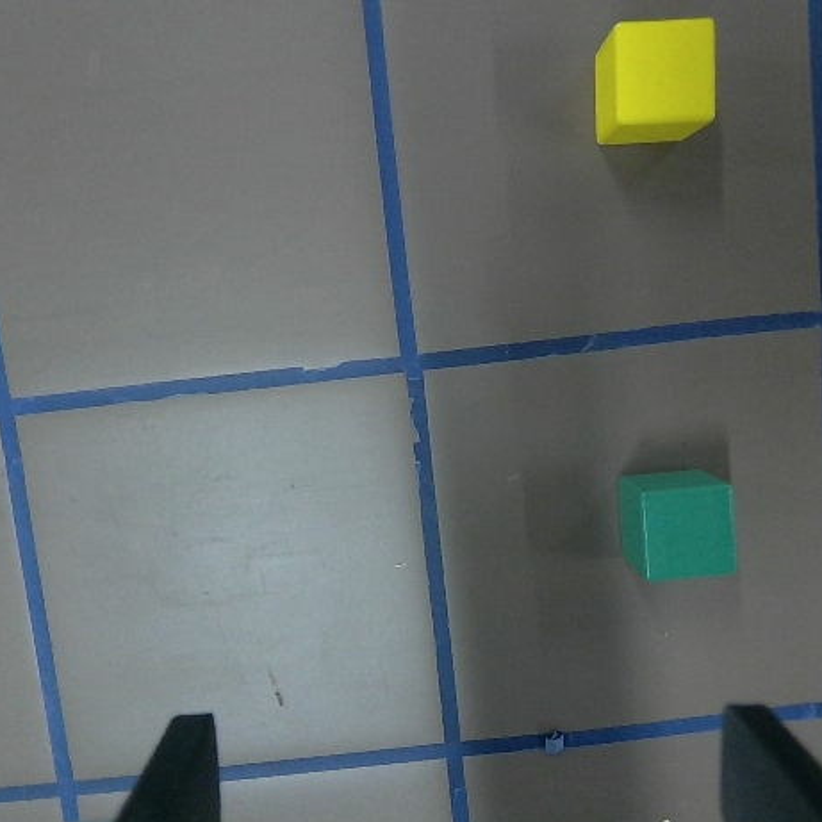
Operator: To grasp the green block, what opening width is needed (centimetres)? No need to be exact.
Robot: 6cm
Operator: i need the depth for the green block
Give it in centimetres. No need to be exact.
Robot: 44cm
